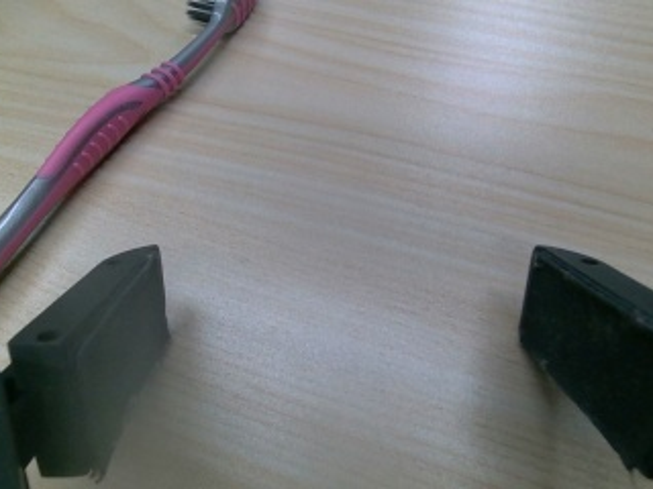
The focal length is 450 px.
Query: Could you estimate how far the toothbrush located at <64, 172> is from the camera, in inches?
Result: Roughly 4.4 in.
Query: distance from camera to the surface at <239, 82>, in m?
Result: Roughly 0.142 m.
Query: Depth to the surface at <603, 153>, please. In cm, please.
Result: Roughly 13.3 cm.
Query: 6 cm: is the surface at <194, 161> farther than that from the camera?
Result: Yes.
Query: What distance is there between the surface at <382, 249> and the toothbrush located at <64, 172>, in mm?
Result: Roughly 84 mm.
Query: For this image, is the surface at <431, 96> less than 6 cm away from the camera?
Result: No.
